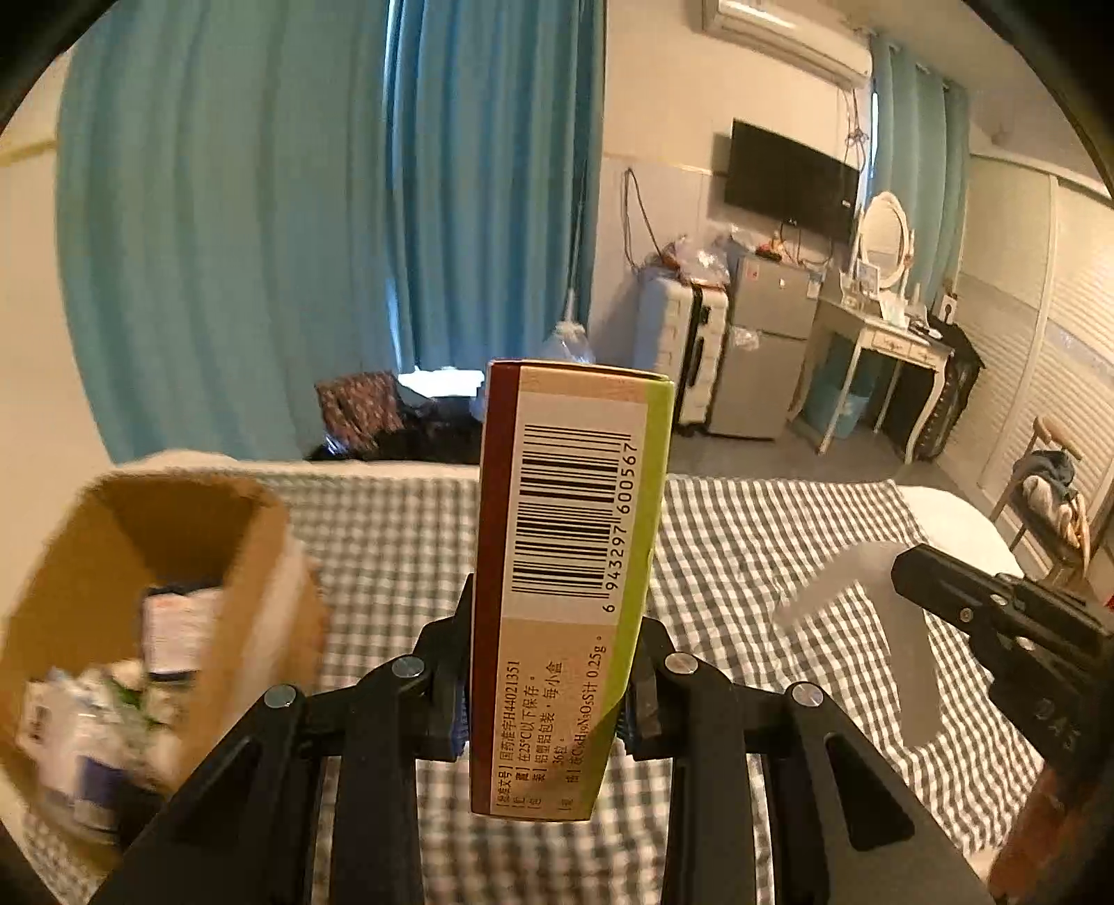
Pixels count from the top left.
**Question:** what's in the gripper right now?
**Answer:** It's holding a medicine box upright, with the barcode side facing the camera.

**Question:** Can you estimate how far the checked bed at (752, 537) is from the medicine box at (568, 557)? Answer in a sentence.
**Answer:** My estimate is 0.397 metres.

**Question:** Looking at the picture, what's the actual width of the medicine box at (568, 557)? Answer in a sentence.
**Answer:** It measures about 0.032 metres.

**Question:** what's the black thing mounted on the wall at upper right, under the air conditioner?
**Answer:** It's a flat-screen TV.

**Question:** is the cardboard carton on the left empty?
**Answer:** No, there are items in it.

